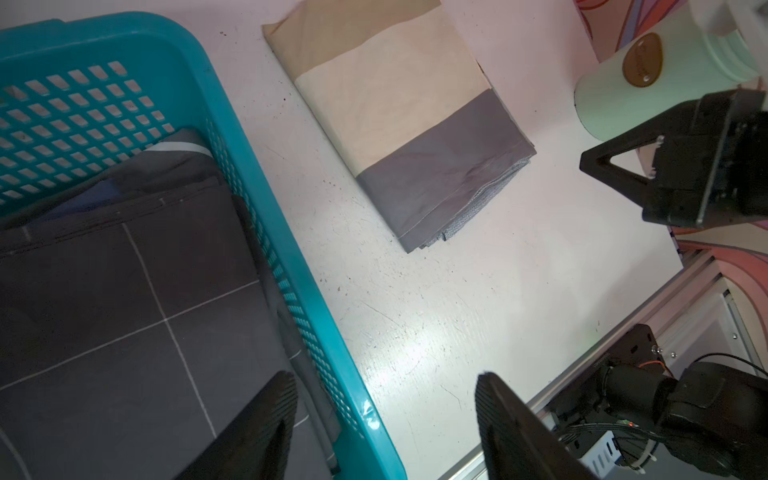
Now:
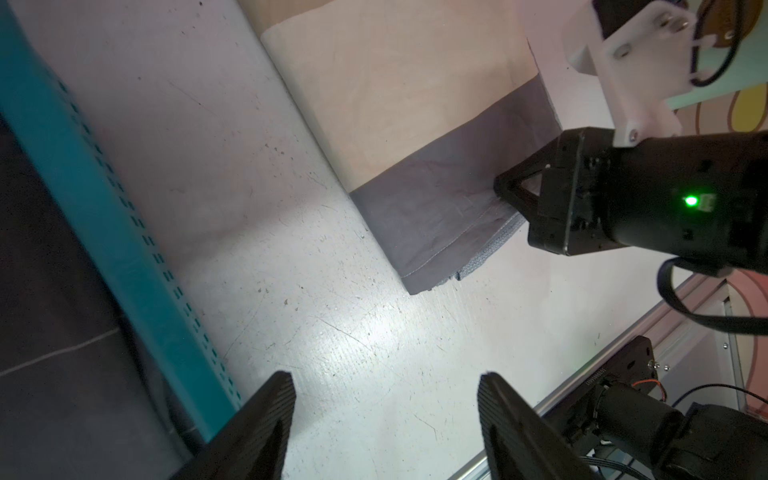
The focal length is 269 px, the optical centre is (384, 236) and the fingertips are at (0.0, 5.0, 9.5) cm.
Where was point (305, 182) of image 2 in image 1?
[341, 195]
